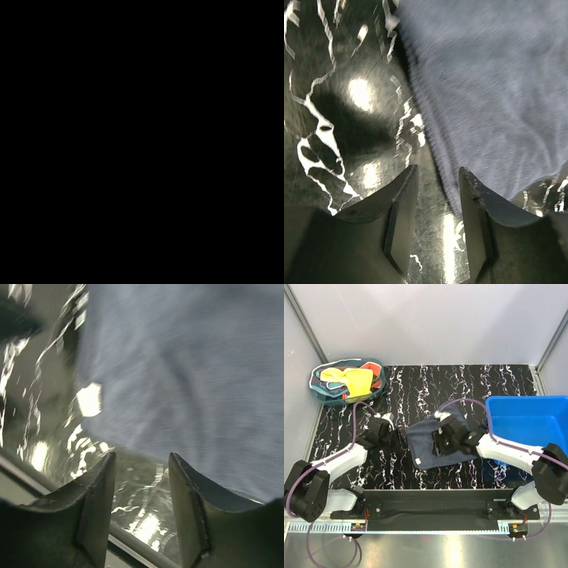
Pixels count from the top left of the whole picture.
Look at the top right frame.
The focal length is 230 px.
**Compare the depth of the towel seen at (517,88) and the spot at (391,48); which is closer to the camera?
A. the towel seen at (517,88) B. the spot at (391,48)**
B.

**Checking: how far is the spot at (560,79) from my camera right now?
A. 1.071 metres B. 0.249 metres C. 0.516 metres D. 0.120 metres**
B.

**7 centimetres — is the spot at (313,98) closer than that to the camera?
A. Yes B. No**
B.

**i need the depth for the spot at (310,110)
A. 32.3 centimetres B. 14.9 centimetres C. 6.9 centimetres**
B.

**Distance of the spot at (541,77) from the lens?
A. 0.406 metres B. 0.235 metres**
B.

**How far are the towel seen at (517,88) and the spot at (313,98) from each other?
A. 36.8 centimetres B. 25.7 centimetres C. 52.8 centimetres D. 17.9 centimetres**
D.

